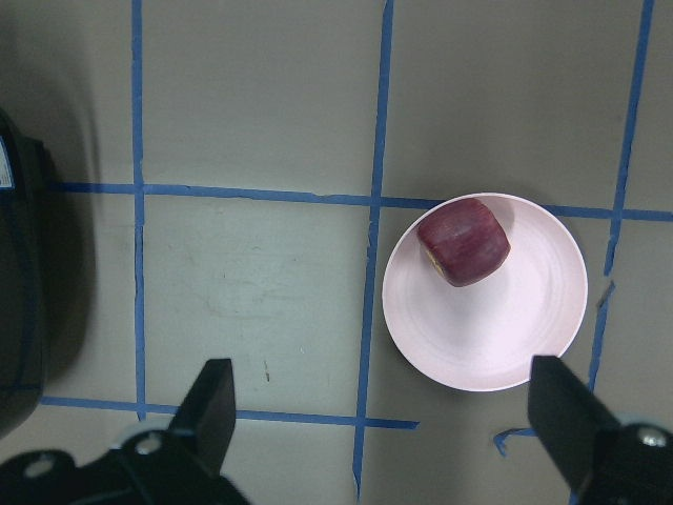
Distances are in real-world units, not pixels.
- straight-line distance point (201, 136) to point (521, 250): 33 cm.
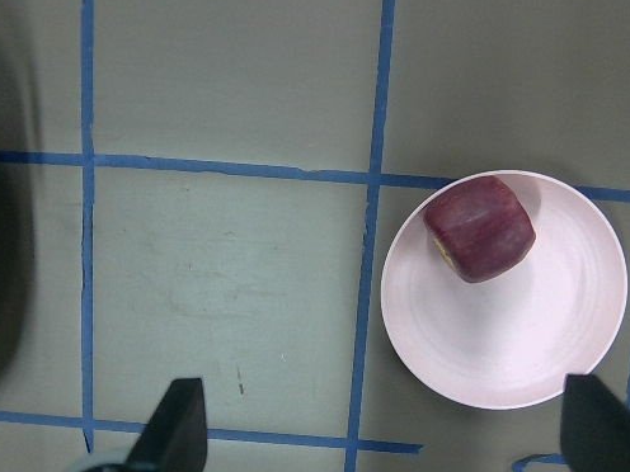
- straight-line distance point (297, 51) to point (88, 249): 24 cm.
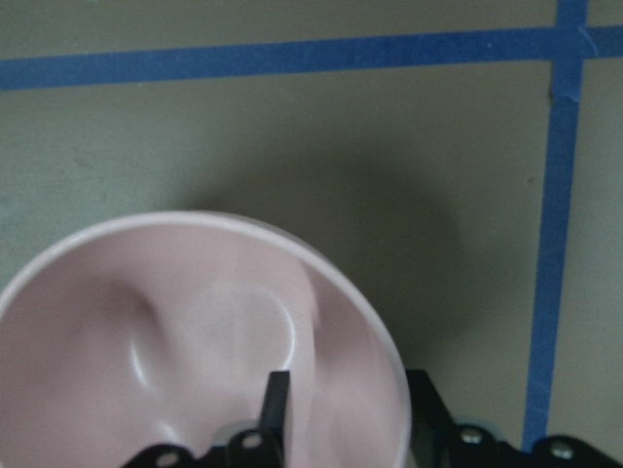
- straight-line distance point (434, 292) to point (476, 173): 5 cm.
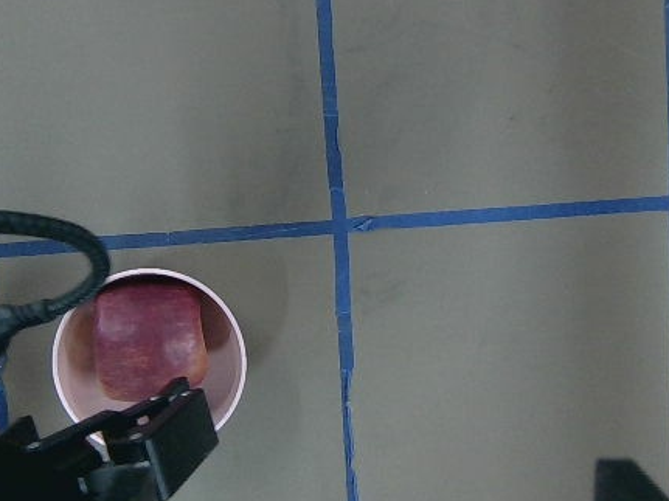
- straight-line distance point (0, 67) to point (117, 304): 18 cm.
